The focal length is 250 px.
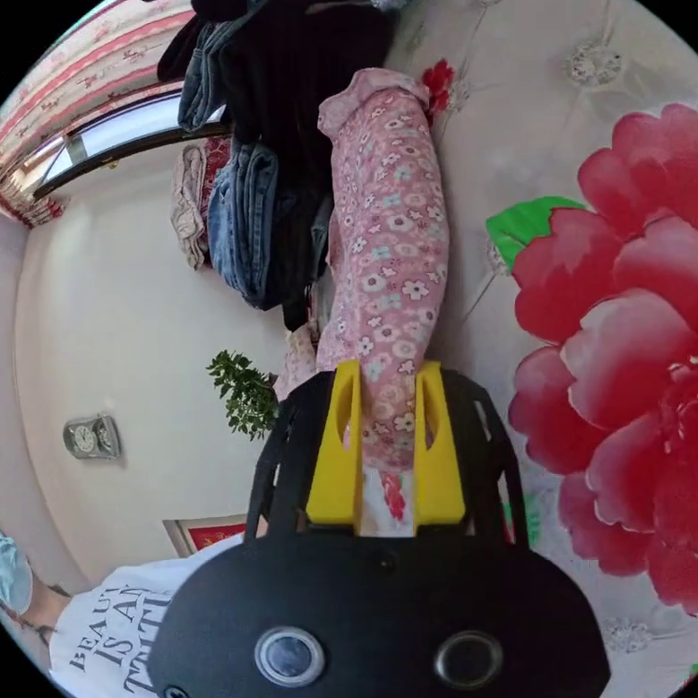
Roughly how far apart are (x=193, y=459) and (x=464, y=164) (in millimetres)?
1601

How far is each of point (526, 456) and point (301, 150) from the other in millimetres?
495

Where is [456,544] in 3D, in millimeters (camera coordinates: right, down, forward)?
(23, 43, 42)

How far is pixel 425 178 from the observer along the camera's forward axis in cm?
11.3

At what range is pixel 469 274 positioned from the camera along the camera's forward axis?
113 millimetres

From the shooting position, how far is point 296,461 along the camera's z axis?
72 mm

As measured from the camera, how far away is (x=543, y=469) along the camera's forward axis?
0.237ft

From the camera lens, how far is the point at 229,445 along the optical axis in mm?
1257

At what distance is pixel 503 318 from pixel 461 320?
2.8cm

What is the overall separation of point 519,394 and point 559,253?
0.06 metres

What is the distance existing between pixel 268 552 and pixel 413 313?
0.10 m

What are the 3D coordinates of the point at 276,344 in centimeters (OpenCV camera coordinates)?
(-40.0, -2.7, 136.2)

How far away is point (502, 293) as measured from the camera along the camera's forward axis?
93mm

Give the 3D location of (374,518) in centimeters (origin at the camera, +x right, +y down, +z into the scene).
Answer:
(3.1, 22.9, 29.4)

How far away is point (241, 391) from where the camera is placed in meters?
0.96

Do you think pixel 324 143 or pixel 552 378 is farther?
pixel 324 143

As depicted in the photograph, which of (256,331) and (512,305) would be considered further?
(256,331)

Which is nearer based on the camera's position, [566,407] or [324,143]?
[566,407]

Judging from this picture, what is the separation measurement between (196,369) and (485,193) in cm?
145.3

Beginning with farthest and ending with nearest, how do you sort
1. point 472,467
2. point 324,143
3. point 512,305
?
1. point 324,143
2. point 512,305
3. point 472,467

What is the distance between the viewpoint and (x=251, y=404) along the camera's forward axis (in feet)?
3.11

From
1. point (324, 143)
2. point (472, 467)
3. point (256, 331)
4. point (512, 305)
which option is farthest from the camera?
point (256, 331)

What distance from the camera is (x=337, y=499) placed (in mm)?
61
